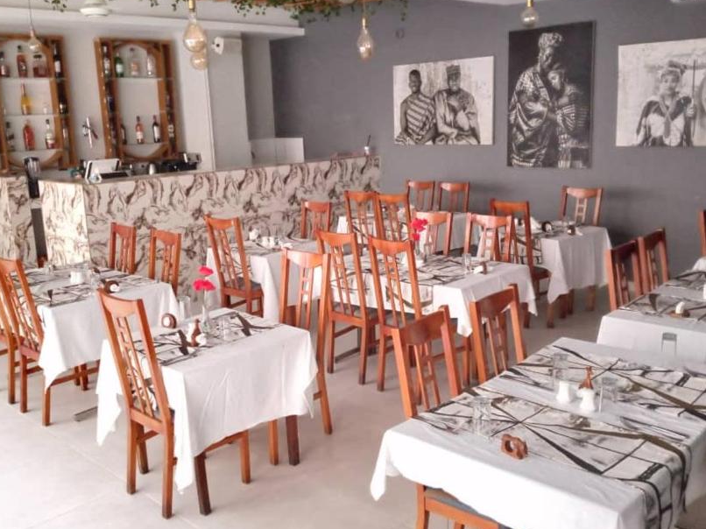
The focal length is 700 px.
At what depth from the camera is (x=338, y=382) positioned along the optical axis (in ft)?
14.8

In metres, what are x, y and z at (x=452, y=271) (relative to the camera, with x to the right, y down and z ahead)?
(0.63, 0.05, 4.39)

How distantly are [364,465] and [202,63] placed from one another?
333 centimetres

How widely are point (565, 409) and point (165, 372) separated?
1.61 metres

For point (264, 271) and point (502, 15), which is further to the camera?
point (502, 15)

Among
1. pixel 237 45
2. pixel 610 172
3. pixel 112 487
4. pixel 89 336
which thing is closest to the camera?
pixel 112 487

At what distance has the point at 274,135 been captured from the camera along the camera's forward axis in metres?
9.71

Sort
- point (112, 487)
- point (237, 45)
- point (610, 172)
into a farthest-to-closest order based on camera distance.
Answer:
point (237, 45)
point (610, 172)
point (112, 487)

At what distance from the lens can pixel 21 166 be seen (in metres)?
7.23

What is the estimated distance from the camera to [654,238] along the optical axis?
12.8ft

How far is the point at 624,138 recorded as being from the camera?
634cm

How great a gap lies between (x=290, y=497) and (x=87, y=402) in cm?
179

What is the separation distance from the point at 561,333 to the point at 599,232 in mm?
1023

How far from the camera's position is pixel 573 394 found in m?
2.29

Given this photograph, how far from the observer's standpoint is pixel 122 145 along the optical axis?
7.90m

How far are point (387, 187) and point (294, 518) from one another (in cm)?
571

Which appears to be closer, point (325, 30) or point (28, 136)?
point (28, 136)

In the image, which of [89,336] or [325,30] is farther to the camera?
[325,30]

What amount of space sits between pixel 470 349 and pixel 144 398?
70.3 inches

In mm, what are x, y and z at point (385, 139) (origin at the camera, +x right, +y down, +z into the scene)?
(389, -1483, 8272)

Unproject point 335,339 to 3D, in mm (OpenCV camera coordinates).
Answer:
(-132, 548, 5086)

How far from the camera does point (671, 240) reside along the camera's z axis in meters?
6.27

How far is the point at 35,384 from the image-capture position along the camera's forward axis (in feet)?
15.2
